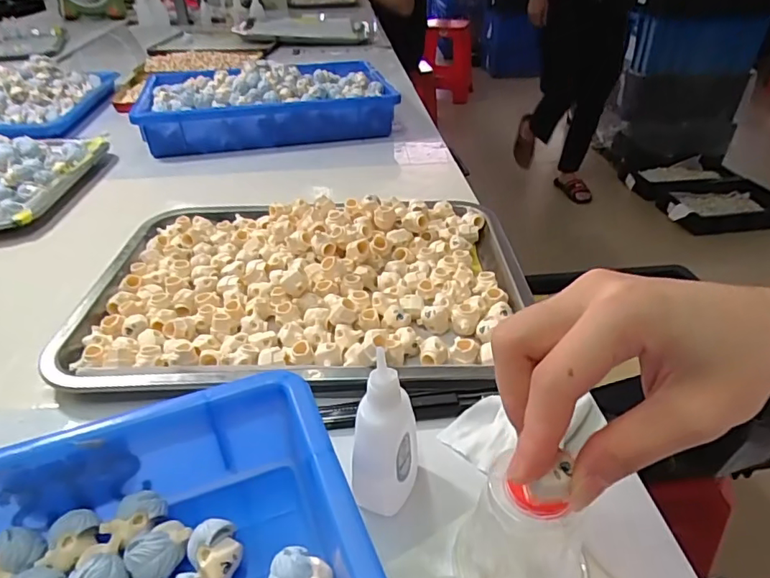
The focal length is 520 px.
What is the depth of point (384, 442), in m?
0.245
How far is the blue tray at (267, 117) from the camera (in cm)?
83.0
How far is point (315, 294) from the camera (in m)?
0.425
